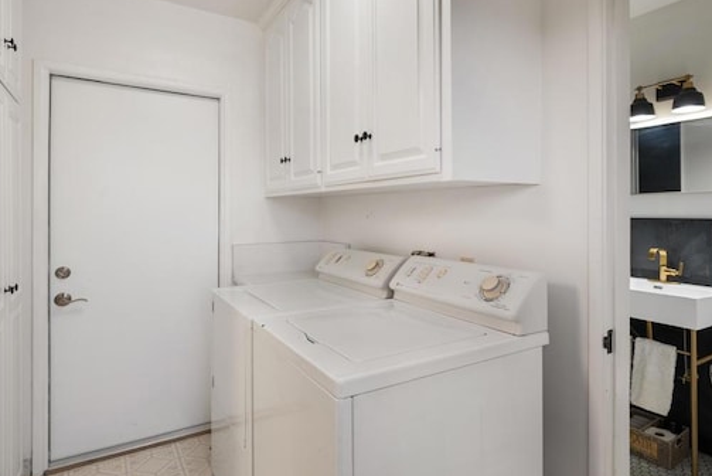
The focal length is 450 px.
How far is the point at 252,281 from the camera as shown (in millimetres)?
2516

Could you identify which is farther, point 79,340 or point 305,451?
point 79,340

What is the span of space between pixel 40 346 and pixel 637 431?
3.06 metres

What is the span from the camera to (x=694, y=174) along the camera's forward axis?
7.35 feet

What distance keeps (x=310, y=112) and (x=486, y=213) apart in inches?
36.6

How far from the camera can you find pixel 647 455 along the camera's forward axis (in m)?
2.21

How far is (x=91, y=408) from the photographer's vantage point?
7.85ft

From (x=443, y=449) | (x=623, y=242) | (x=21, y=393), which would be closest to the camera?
(x=443, y=449)

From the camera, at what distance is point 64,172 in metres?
2.33

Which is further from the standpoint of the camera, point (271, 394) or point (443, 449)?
point (271, 394)

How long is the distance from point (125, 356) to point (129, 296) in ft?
1.04

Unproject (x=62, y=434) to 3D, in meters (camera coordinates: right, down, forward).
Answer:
(-1.46, 0.99, 2.33)

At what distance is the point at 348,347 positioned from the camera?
1.14 meters

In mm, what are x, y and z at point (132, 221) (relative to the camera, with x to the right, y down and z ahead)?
(-1183, -84, 2482)

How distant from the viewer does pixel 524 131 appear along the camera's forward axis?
1396 mm

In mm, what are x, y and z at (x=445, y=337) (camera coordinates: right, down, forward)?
(247, 275, 1211)

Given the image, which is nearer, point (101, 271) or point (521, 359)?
point (521, 359)

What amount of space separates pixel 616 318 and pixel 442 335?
0.54 meters

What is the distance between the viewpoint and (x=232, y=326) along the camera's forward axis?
5.74 feet

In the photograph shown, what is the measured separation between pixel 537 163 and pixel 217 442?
1.79 meters

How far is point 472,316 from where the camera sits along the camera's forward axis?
1359 millimetres

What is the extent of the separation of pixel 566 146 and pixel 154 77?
2135 mm

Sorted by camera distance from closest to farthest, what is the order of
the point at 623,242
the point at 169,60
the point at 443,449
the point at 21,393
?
the point at 443,449 → the point at 623,242 → the point at 21,393 → the point at 169,60
